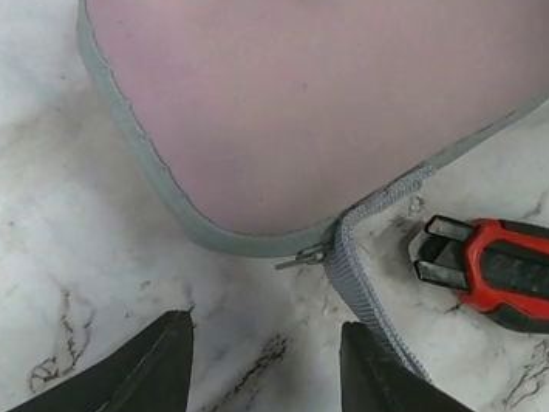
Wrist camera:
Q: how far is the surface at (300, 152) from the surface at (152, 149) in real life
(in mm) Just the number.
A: 29
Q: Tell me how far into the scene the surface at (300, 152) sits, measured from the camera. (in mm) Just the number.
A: 119
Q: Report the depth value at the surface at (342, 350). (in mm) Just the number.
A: 155
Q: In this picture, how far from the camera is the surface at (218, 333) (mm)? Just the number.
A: 169
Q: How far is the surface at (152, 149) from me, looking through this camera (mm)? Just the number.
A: 121
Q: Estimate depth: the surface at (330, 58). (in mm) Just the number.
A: 119
